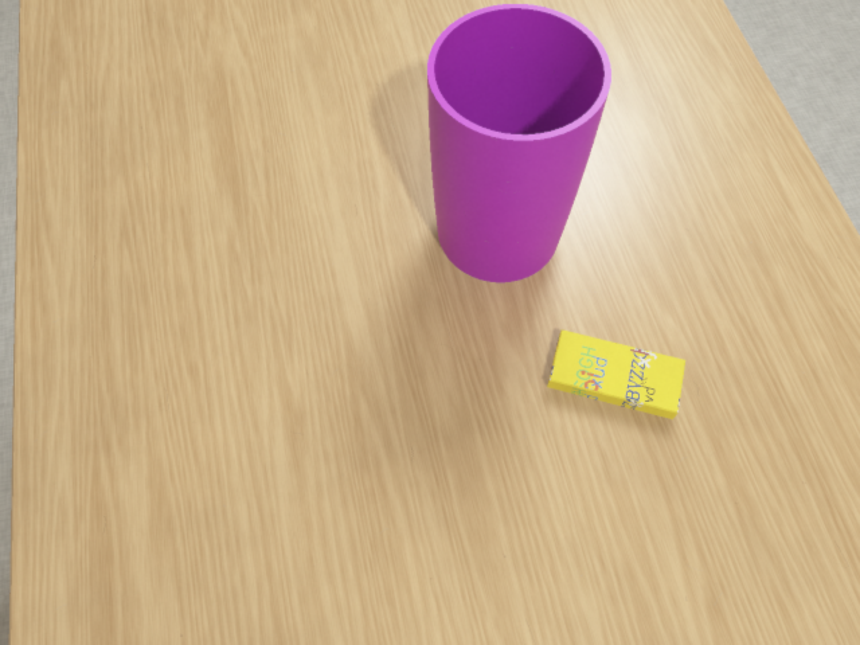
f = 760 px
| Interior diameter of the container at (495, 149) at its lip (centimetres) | 8.4 |
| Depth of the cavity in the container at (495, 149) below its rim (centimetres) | 13.9 |
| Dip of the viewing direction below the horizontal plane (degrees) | 63 |
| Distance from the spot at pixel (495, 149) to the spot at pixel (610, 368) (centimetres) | 15.6 |
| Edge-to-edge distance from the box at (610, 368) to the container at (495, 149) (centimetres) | 4.5 |
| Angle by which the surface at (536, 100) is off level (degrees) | 88 |
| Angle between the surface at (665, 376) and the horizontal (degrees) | 0 |
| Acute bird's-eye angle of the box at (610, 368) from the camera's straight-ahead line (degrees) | 73 |
